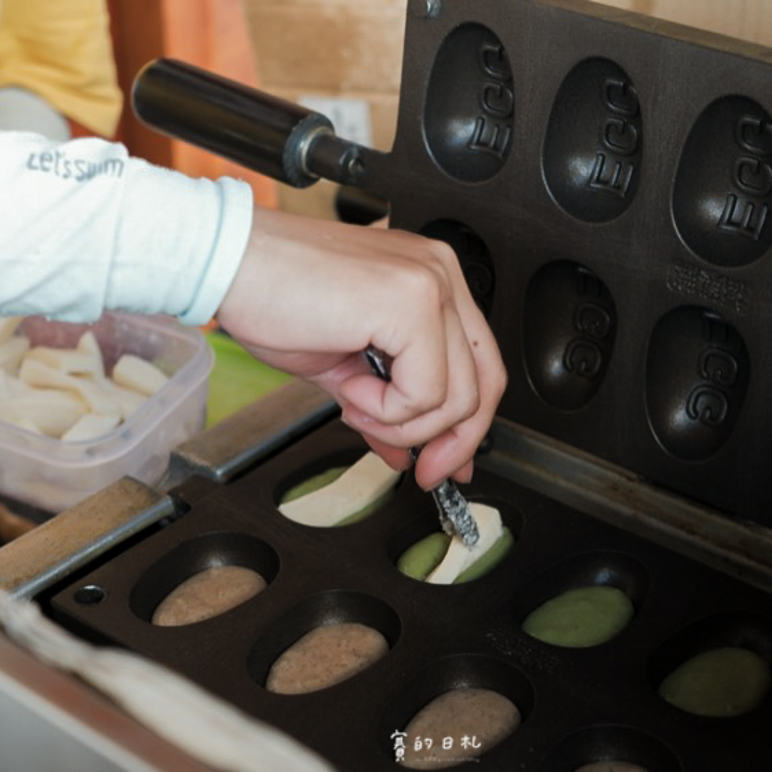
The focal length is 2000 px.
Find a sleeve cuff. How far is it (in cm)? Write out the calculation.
Pixel: (223, 250)
Edge pixels: (201, 323), (242, 182)
Size in the image = √((242 − 201)² + (323 − 182)²) = 147 px
True size ≈ 6.2 cm
Distance = focal length × true size / size in the image = 2000 × 6.2 / 147 = 84.4 cm
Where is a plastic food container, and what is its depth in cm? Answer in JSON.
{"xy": [24, 448], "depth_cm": 111.5}
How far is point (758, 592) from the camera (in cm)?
88.9
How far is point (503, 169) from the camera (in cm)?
92.9
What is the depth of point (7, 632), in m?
0.62
